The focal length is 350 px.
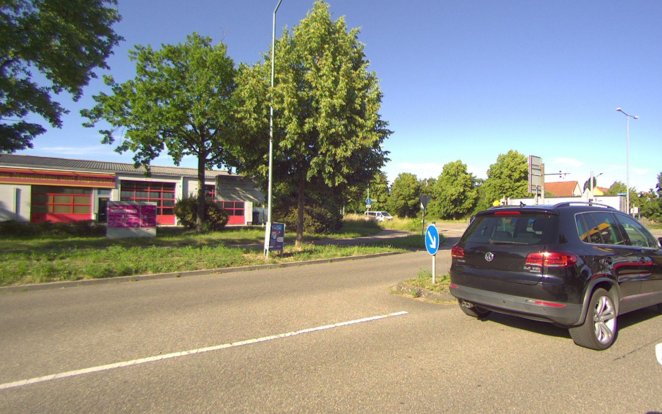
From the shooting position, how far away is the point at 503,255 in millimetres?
4159

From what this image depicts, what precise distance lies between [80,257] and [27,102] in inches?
162

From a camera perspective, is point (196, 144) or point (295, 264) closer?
point (295, 264)

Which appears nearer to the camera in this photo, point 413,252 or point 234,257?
point 234,257

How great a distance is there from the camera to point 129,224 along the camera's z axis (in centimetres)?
1637

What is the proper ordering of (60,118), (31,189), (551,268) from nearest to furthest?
(551,268), (60,118), (31,189)

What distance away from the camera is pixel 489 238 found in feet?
14.6

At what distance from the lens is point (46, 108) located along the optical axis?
32.1 feet

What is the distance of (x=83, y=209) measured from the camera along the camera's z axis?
2617 cm

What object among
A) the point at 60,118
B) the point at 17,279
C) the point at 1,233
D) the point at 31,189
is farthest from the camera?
the point at 31,189

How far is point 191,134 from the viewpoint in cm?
1997

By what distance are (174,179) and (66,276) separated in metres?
22.6

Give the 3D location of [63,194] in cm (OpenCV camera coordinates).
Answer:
(-1941, -85, 2556)

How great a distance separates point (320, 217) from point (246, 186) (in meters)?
5.39

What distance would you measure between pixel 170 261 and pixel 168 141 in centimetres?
862

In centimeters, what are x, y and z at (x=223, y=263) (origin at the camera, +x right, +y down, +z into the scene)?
(-314, 159, 1023)

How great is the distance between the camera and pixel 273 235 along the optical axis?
11706 millimetres

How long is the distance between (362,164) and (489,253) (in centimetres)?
941

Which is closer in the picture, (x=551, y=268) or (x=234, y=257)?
(x=551, y=268)

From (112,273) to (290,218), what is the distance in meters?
13.5

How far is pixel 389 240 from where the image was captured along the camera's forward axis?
19204mm

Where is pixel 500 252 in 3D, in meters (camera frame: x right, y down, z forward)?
(2.08, 0.53, 4.27)

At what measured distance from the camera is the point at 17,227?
15930 mm
